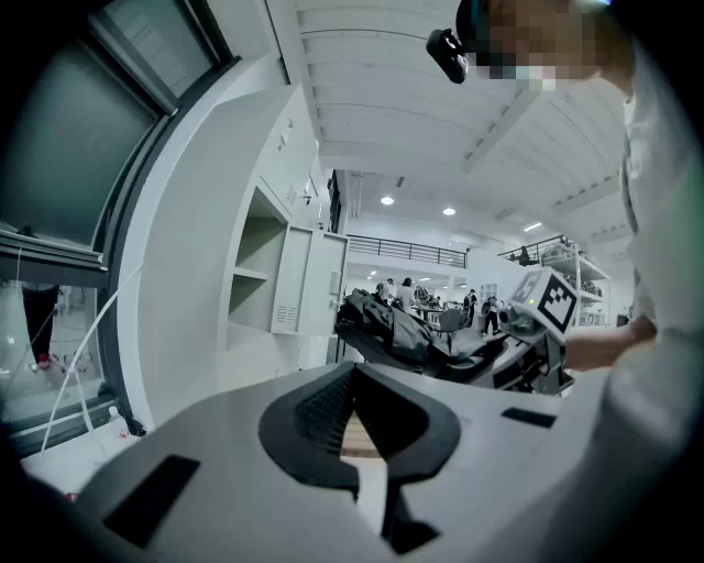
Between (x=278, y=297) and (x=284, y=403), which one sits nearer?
(x=284, y=403)

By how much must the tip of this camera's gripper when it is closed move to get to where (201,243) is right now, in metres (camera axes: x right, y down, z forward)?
(-0.350, -0.139, 0.186)

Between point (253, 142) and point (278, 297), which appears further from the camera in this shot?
point (278, 297)

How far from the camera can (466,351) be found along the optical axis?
0.178 m

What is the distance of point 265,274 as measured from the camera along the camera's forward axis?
576 millimetres

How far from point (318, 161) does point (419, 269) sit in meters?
3.443

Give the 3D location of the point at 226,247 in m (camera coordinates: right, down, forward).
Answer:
(-0.274, -0.073, 0.306)

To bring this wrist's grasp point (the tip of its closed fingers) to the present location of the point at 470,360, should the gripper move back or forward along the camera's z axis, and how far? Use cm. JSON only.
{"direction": "forward", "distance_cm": 6.4}

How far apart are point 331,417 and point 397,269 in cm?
378.6

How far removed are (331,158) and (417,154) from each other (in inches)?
41.26

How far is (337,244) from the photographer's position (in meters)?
0.661

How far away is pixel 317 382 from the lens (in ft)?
0.264

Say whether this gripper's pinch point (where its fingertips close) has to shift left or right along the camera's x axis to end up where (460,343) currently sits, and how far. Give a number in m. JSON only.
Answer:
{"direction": "right", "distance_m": 0.133}

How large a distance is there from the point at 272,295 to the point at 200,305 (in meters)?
0.305

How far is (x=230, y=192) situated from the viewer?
317 millimetres

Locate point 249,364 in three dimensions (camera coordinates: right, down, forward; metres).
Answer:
(-0.302, 0.244, 0.410)

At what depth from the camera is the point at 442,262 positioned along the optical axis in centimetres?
374.0

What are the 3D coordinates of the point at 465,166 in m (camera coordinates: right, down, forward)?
(1.434, -1.455, 1.608)

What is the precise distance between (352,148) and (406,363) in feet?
7.337

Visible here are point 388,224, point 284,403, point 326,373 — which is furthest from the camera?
point 388,224

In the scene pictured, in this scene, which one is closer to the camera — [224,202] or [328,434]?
[328,434]

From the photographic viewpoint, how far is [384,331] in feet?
0.631

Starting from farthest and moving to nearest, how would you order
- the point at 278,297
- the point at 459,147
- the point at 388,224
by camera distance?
the point at 388,224 → the point at 459,147 → the point at 278,297

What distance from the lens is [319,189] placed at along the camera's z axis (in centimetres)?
89.9

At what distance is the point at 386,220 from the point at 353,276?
151.8 cm

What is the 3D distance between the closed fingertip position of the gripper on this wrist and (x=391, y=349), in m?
0.089

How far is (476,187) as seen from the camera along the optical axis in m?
1.793
